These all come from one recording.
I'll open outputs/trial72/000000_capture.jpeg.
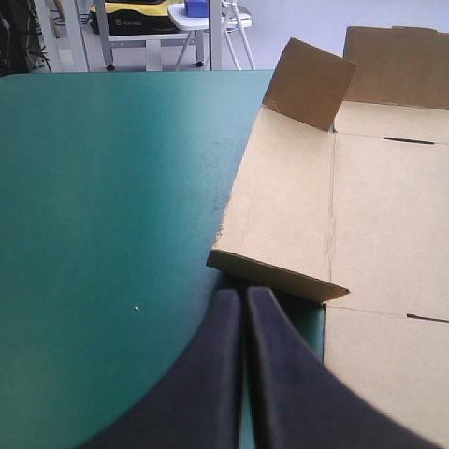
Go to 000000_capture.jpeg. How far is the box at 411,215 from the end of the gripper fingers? 37.2 cm
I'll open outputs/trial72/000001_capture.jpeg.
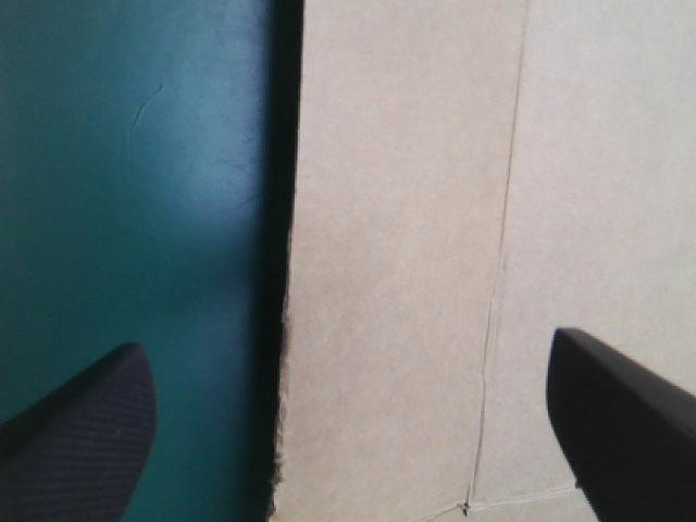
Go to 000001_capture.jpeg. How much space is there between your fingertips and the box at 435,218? 10.3 cm
